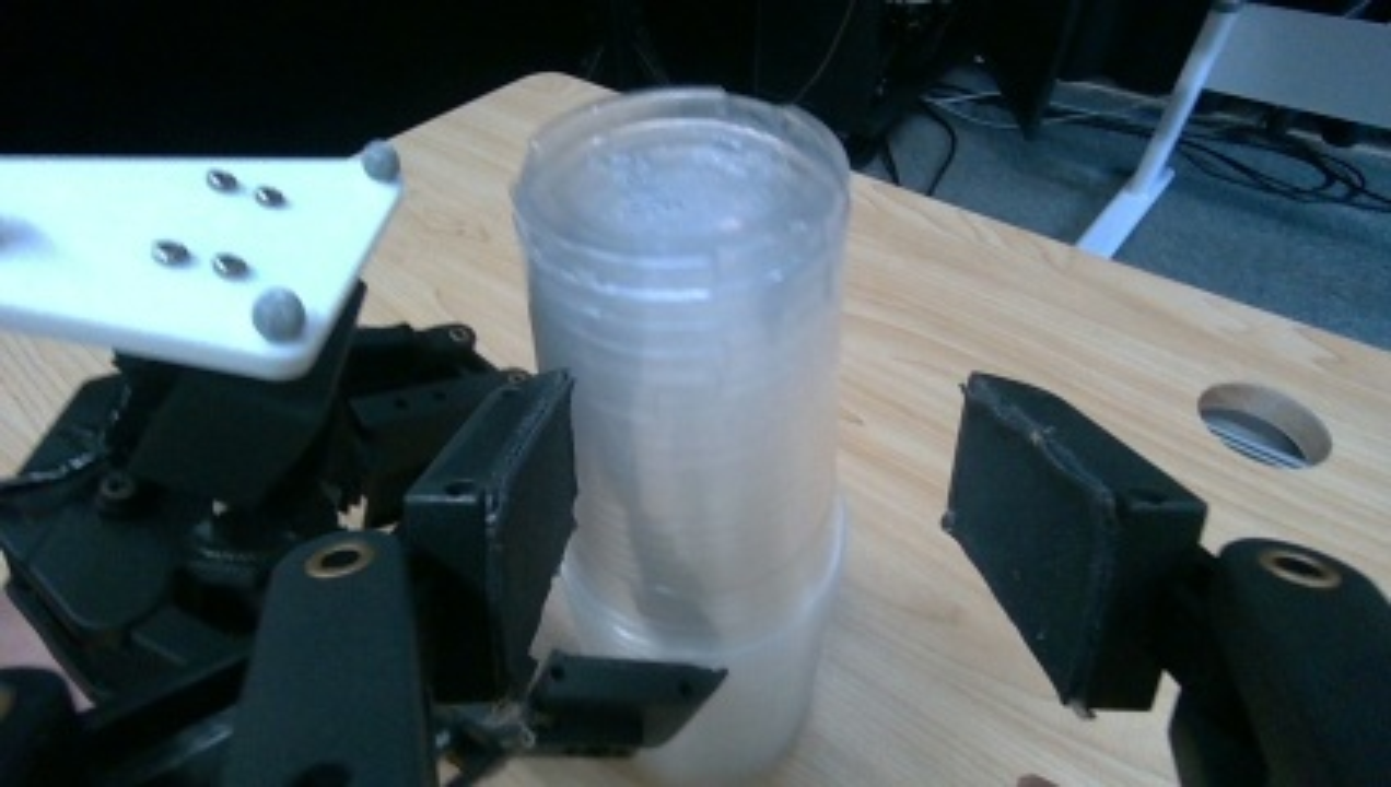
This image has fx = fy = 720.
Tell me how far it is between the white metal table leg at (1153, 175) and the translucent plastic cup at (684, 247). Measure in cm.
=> 171.2
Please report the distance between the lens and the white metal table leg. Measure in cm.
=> 146.3
